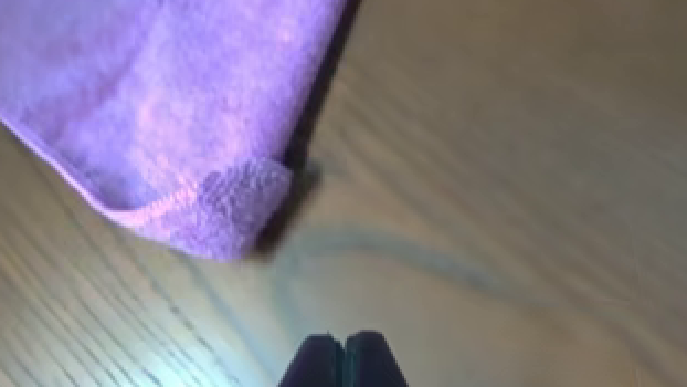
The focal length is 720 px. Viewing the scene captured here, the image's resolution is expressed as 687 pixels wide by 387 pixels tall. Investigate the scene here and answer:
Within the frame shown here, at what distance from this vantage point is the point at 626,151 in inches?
10.98

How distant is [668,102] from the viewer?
28.0cm

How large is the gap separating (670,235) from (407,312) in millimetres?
101

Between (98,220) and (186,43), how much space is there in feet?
0.294

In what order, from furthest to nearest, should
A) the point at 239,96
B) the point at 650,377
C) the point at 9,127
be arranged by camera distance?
1. the point at 9,127
2. the point at 239,96
3. the point at 650,377

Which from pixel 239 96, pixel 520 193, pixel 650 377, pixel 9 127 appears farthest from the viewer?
pixel 9 127

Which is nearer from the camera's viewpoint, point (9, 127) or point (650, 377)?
point (650, 377)

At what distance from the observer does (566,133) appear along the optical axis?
0.940 feet

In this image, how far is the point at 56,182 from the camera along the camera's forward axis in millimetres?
336

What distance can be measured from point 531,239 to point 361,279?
2.67 inches

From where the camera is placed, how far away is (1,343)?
31.7 centimetres

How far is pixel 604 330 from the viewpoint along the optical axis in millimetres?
262

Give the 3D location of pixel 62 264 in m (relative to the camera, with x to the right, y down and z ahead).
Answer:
(-0.125, 0.031, 0.322)

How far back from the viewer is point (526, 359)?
0.872 ft

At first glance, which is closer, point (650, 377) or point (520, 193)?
point (650, 377)

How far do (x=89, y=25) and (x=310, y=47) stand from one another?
4.87 inches

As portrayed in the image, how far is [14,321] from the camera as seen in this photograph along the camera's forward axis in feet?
1.046

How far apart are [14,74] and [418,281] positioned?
22.8 cm

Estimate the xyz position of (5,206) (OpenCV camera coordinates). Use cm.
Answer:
(-15.9, 0.6, 33.8)

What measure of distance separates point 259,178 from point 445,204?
0.075 m

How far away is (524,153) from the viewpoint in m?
0.288

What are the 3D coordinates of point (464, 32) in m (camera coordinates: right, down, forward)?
(0.053, -0.071, 0.310)

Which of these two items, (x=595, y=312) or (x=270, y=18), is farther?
(x=270, y=18)
